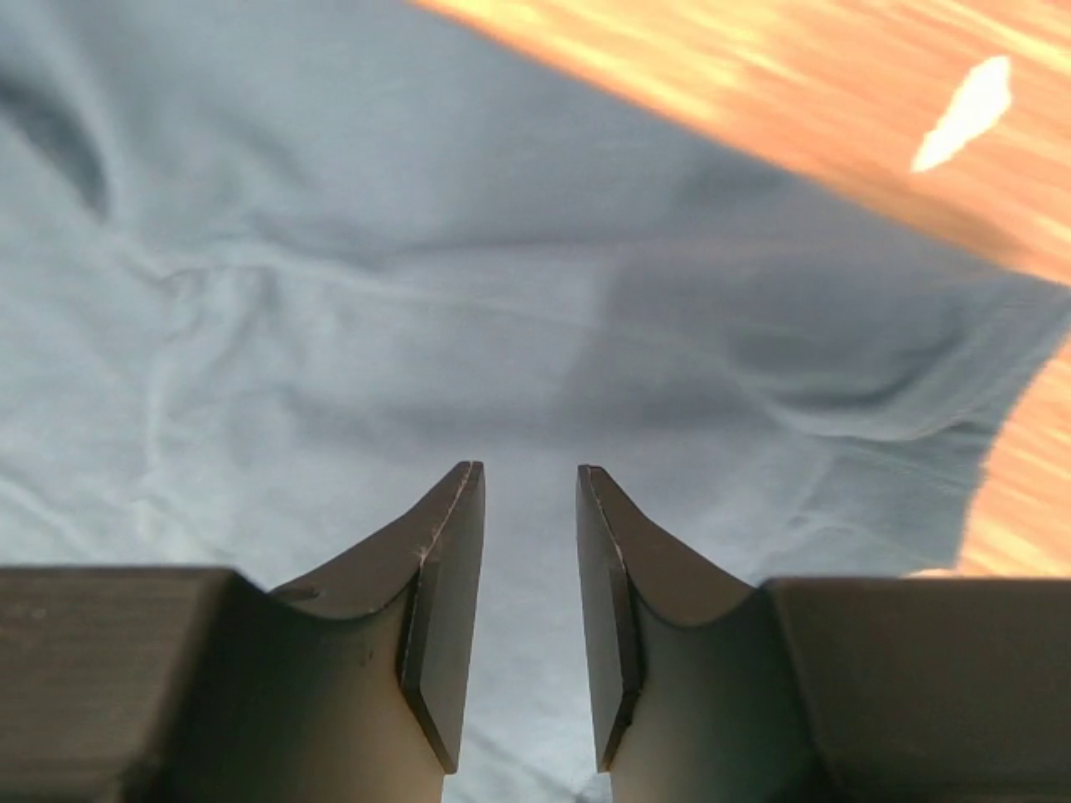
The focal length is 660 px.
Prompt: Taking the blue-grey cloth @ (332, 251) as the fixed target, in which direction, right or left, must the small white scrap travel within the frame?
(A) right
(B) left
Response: B

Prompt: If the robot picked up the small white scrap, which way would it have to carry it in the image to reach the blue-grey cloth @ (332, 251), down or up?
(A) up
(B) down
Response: B

